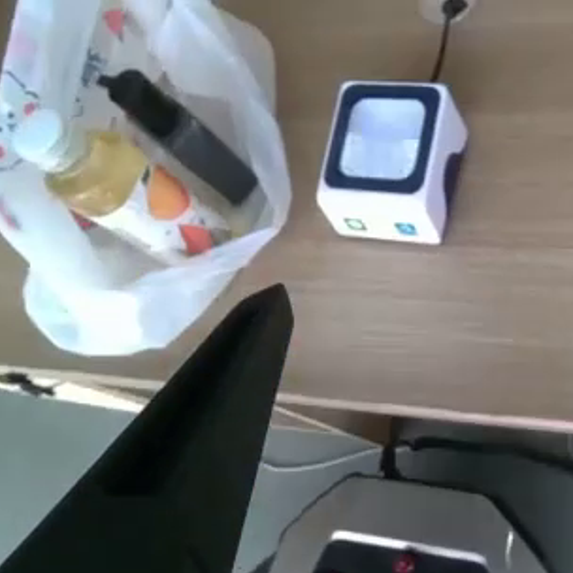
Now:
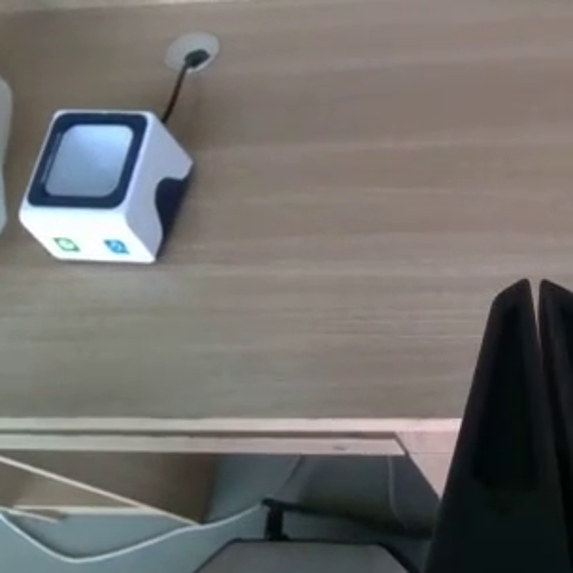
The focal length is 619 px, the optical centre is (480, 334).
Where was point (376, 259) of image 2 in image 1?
out of view
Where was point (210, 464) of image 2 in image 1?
hidden
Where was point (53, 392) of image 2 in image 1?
[354, 376]
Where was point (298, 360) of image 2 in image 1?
out of view
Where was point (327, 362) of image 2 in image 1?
out of view
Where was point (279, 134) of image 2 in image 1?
[555, 100]
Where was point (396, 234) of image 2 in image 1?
out of view
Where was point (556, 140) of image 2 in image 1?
out of view
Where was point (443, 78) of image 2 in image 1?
out of view
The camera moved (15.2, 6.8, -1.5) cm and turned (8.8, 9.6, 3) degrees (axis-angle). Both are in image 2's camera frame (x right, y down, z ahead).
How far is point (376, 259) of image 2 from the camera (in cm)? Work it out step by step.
In image 1: out of view, so can't triangulate
Depth by eye: about 50.7 cm
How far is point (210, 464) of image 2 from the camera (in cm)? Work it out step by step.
In image 1: hidden, so can't triangulate
Depth by eye: about 116.3 cm
